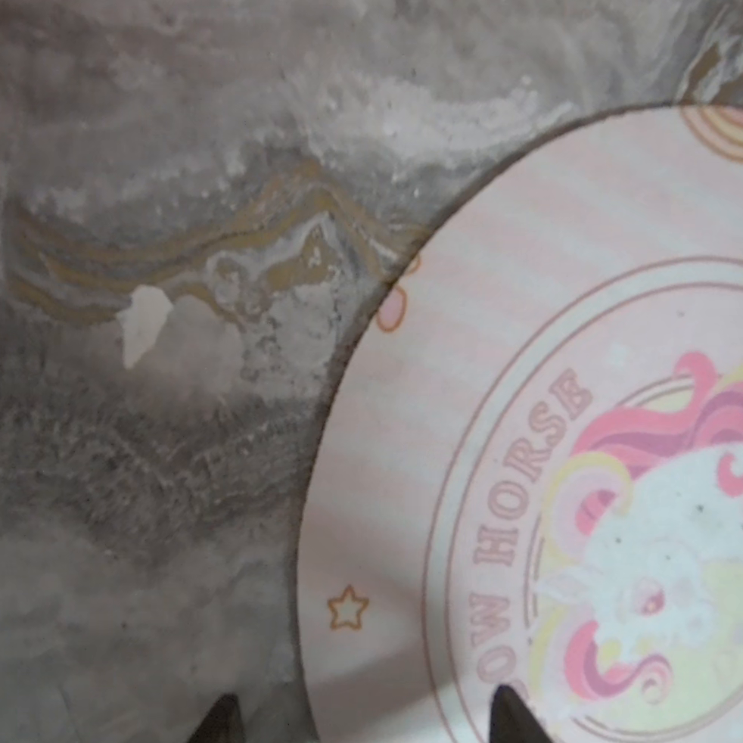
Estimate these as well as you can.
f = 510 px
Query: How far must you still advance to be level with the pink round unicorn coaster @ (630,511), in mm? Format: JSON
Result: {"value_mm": 28}
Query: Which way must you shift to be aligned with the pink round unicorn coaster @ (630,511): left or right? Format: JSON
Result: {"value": "right"}
